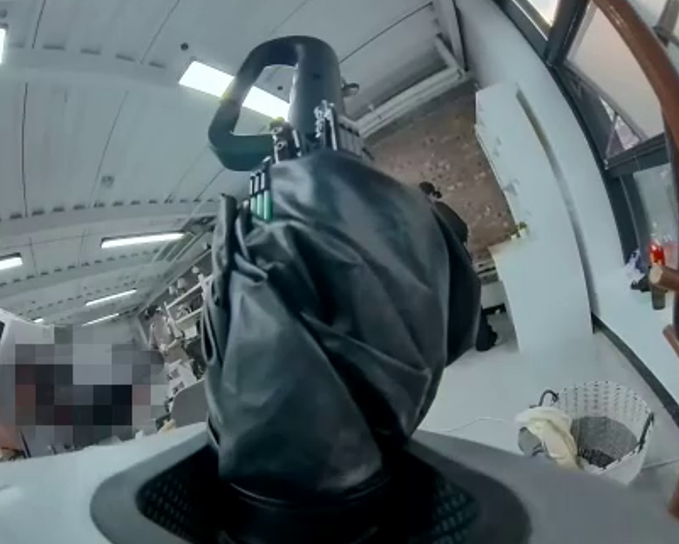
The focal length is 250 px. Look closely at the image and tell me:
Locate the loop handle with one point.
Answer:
(276, 73)

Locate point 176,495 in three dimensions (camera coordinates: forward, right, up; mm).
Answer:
(51, -49, -68)

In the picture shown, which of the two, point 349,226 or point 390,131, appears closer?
point 349,226

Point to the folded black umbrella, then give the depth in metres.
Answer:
(320, 295), 0.067 metres

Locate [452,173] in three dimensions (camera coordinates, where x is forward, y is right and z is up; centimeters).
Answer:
(282.0, 130.4, 113.4)

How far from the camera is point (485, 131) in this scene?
1.98 meters

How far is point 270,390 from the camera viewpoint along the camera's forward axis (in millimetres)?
59

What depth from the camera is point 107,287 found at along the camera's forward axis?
10.865ft

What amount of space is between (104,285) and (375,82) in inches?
193.63

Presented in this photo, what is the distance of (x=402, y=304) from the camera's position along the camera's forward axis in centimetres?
7.4

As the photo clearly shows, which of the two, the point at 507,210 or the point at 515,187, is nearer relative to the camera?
the point at 515,187

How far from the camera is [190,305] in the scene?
348.7cm

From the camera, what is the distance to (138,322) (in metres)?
3.58

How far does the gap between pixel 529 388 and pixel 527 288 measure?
2.315 ft

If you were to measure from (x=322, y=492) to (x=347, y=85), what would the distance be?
2629 mm

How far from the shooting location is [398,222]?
7.9 cm

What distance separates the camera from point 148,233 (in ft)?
10.00

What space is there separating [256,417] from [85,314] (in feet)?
18.08

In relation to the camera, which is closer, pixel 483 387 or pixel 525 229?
pixel 483 387
